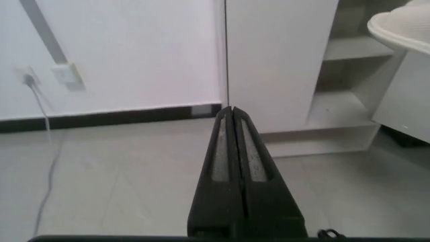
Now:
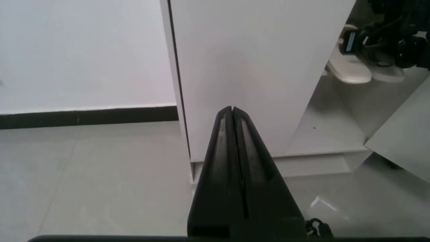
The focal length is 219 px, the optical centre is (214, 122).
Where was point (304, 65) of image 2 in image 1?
[309, 49]
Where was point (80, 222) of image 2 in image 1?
[143, 189]
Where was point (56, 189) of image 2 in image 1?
[121, 167]
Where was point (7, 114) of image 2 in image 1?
[82, 115]
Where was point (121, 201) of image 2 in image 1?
[174, 174]
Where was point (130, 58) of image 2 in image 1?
[179, 65]
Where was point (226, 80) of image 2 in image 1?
[259, 62]
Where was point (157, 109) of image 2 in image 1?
[196, 106]
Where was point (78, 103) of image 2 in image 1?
[136, 104]
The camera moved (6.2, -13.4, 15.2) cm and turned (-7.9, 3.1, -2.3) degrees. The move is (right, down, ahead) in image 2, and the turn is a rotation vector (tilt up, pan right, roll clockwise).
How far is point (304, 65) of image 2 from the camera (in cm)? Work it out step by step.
In image 1: (309, 49)
Lens distortion: small
Without the rotation = (309, 49) rotated by (7.9, -3.1, 2.3) degrees = (304, 20)
Disparity in y = 20 - 65 = -45 px
Pixels from centre = 20 - 122 = -102 px
Depth = (focal length * move down - pixels from centre * move ahead) / disparity = (219 * (-13.4) - (-102) * 15.2) / (-45) = (-2934.6 - (-1550.4)) / (-45) = -1384.2 / (-45) = 30.8 cm
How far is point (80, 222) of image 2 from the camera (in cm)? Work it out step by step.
In image 1: (143, 189)
Lens distortion: small
Without the rotation = (143, 189) rotated by (7.9, -3.1, 2.3) degrees = (130, 155)
Disparity in y = 155 - 222 = -67 px
Pixels from centre = 155 - 122 = 33 px
Depth = (focal length * move down - pixels from centre * move ahead) / disparity = (219 * (-13.4) - 33 * 15.2) / (-67) = (-2934.6 - 501.6) / (-67) = -3436.2 / (-67) = 51.3 cm
